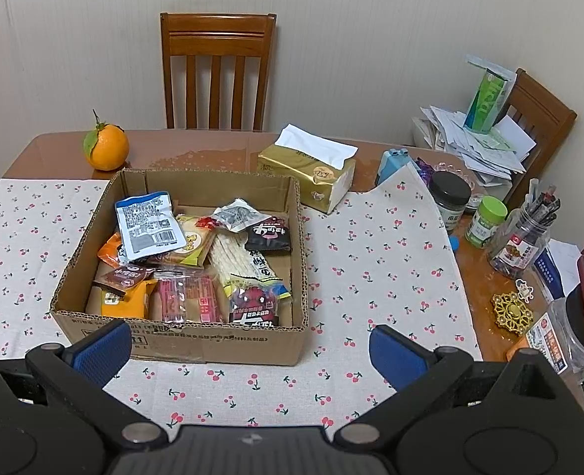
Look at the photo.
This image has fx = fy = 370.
### Find the depth of the cherry-print tablecloth seen at (374, 267).
51 centimeters

### From the camera's viewpoint, is the blue-and-white packet seen at (148, 225) closer in than the orange packet seen at (123, 302)? Reply YES or NO.
NO

### I'm trying to figure out if the point at (50, 352) or the red packet seen at (188, 302) is closer to the camera. Which?
the point at (50, 352)

### How far off is the open cardboard box seen at (185, 344) from whoever took this picture?
34 centimeters

### Tell me the distance between the camera and the gold tissue box seen at (309, 175).
54 centimeters

### What's the camera's distance to the point at (459, 64)?
123 centimeters

